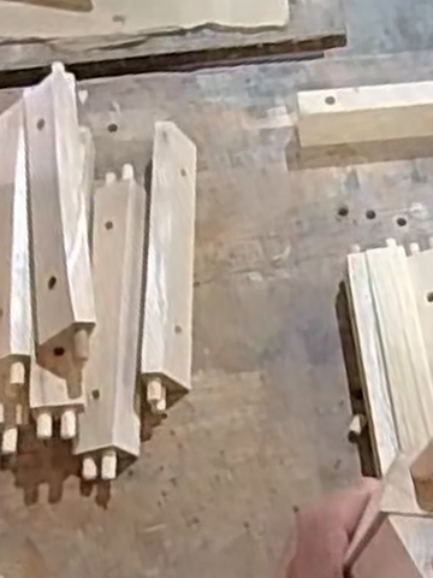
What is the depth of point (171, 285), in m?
0.778
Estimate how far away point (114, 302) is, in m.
0.750
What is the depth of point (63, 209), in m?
0.727
